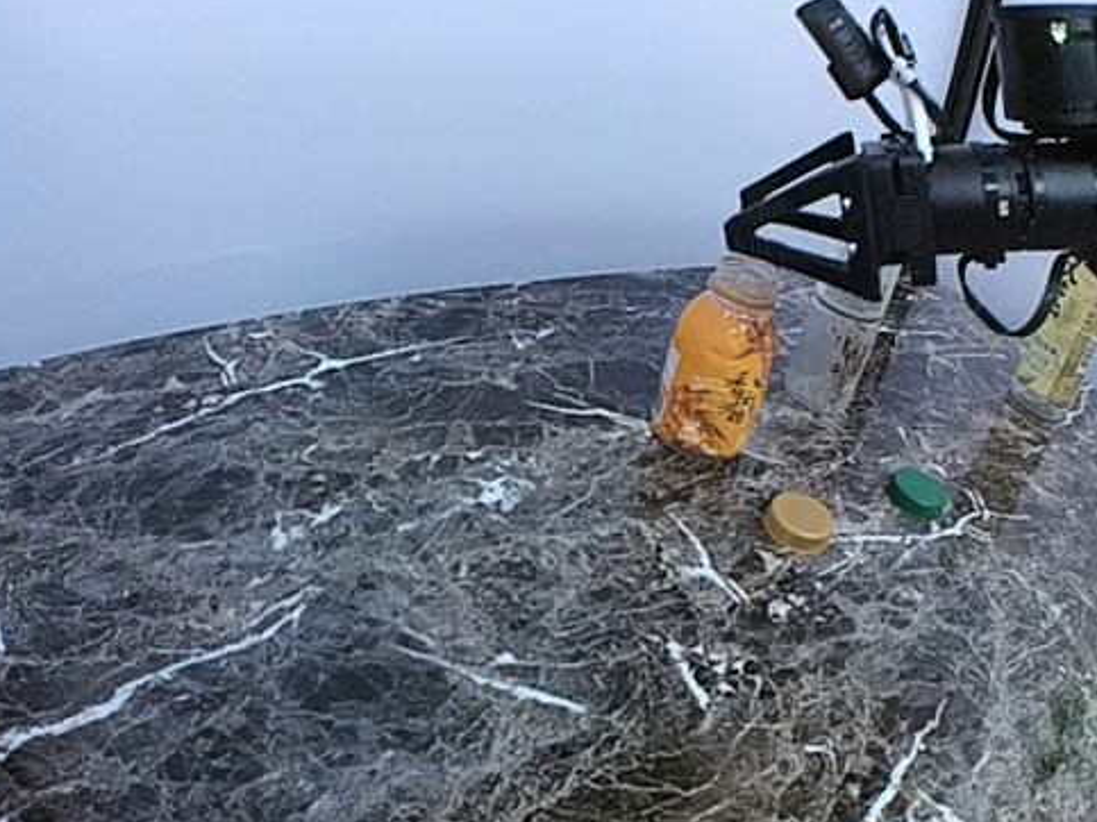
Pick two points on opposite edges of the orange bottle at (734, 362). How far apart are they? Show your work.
Actual span: about 5.9 cm
Endpoints: (671, 345), (770, 373)
Span in the image = sqrt((770 - 671)^2 + (373 - 345)^2) = 103 px
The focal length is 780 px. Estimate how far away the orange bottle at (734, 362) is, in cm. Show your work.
Depth = focal length * actual span / span in the image = 780 * 5.9 / 103 = 44.7 cm
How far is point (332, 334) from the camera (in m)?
0.540
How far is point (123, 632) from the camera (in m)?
0.323
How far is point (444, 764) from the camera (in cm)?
28.9
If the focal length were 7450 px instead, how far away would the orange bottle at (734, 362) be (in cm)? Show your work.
Depth = focal length * actual span / span in the image = 7450 * 5.9 / 103 = 426.7 cm
